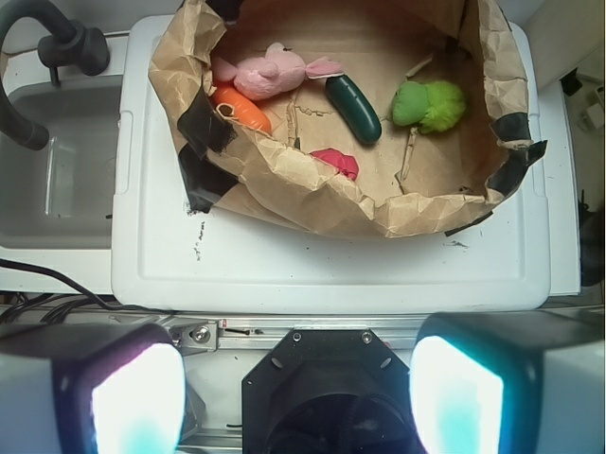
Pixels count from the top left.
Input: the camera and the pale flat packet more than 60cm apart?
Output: no pale flat packet in view
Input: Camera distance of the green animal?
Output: about 26.7cm
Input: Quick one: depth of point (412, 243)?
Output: about 27.9cm
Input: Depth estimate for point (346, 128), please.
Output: about 29.0cm
